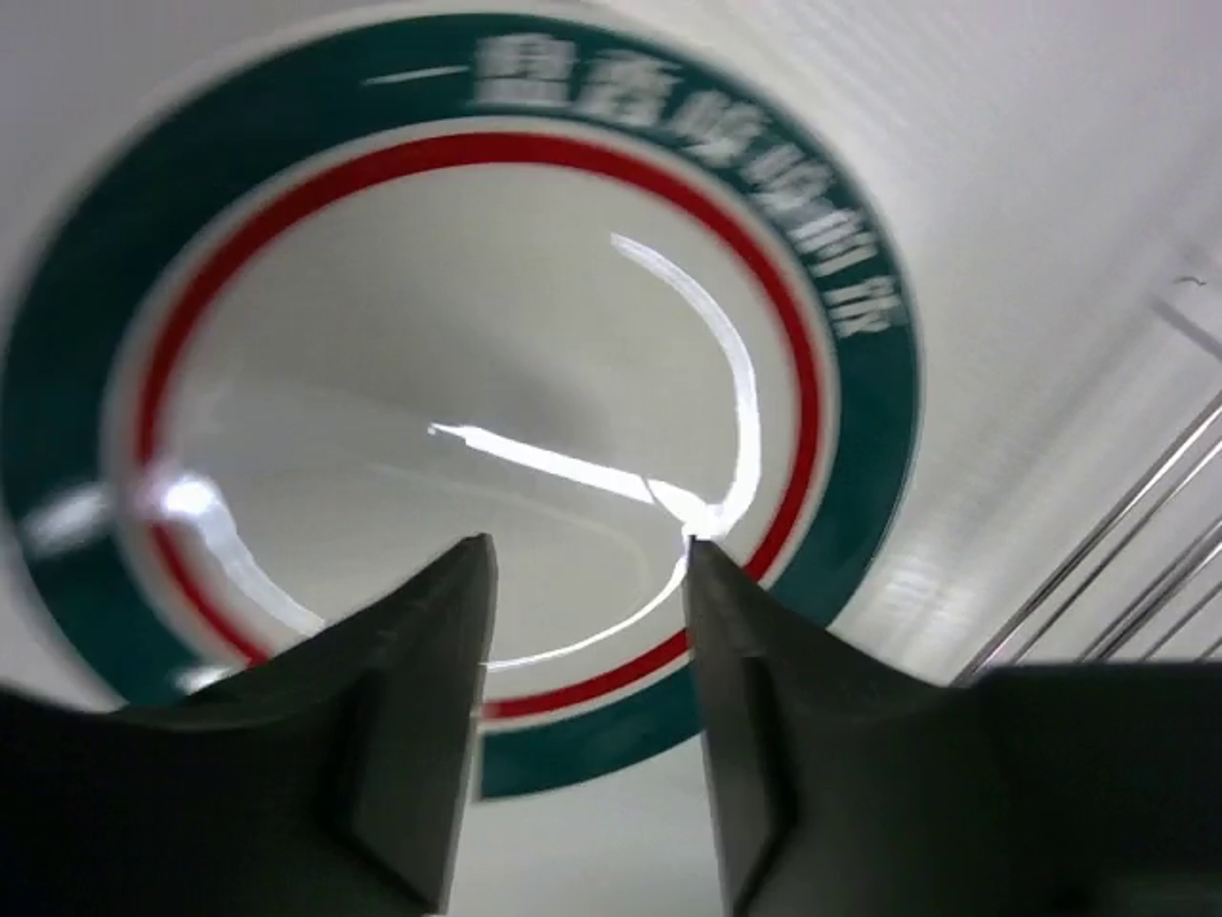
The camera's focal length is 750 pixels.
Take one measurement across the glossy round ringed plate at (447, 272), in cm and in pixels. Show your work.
Real span: about 20.5 cm
Edge pixels: (29, 272), (898, 498)
Apparent span = sqrt((898 - 29)^2 + (498 - 272)^2) = 898 px
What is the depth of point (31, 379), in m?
0.140
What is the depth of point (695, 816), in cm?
27.9
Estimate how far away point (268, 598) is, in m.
0.183
